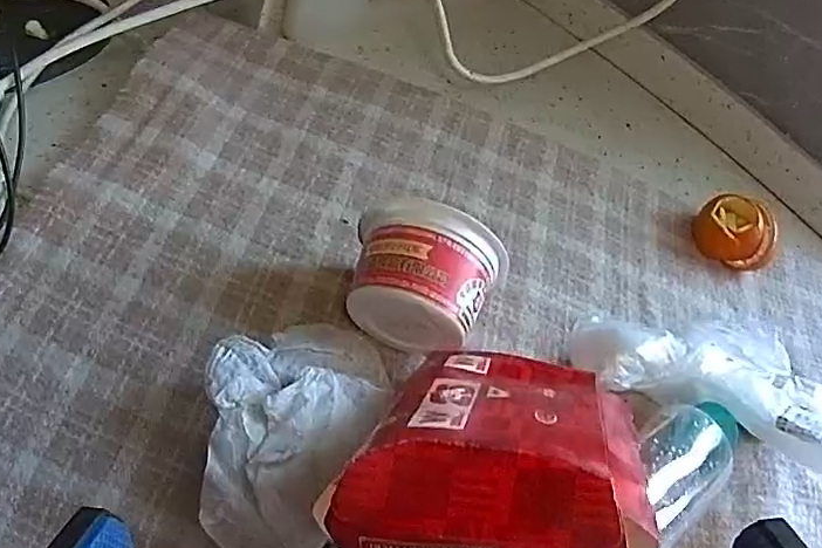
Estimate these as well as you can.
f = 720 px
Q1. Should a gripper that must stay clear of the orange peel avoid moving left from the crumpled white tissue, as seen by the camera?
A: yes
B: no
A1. B

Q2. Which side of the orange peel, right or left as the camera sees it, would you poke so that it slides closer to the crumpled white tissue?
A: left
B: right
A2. B

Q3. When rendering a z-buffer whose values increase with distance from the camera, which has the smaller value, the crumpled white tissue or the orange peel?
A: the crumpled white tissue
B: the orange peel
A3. A

